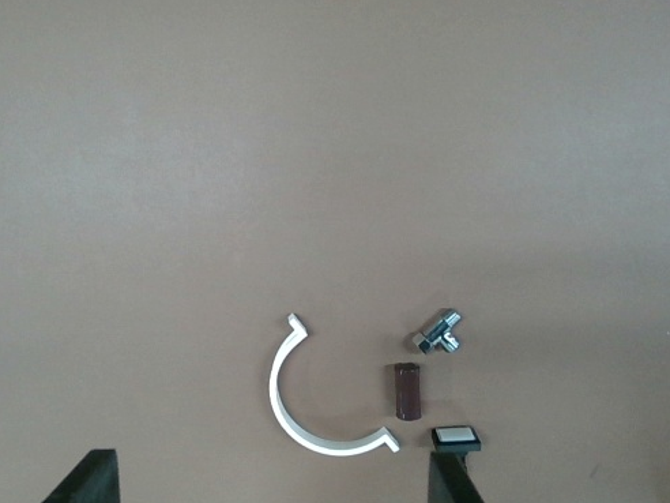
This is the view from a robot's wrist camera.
Operator: Distance, point (609, 499) to point (63, 14)? Give it in centimeters. Answer in JSON.
Robot: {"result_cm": 85.0}
Operator: Can you tell how far point (609, 499) is from the camera? Give it in centimeters. Answer in JSON.
Robot: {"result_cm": 64.2}
Operator: In this picture, how far from the camera is point (304, 334)? Give it in centimeters. Answer in JSON.
Robot: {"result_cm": 59.6}
Operator: Depth of point (640, 233) from the viewer? Give it in centimeters. Answer in JSON.
Robot: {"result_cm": 61.6}
Operator: If I'm looking through this camera, how far away is point (155, 337)? Give it in centimeters. Answer in JSON.
Robot: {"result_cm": 60.8}
Operator: I'd like the distance from the camera to point (128, 240). Give it in centimeters. Answer in JSON.
Robot: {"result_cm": 59.8}
